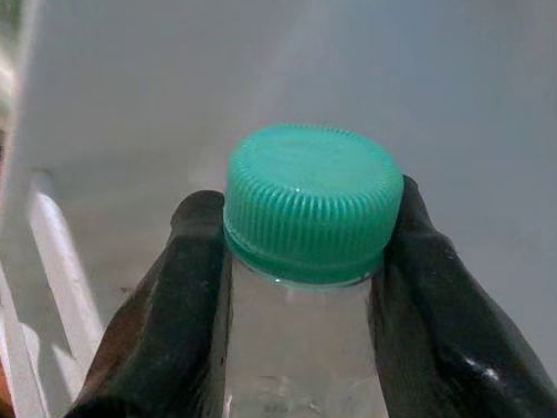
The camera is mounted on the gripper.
Along the viewing direction, how far away is the green-capped bottle at pixel 313,267? Tell me briefly.

Maybe 70 mm.

Is the point at 376,326 further back in the scene than the point at 16,195? Answer yes or no.

No.

What distance separates the point at 191,237 from the camera? Tell me briefly.

73 mm or so.

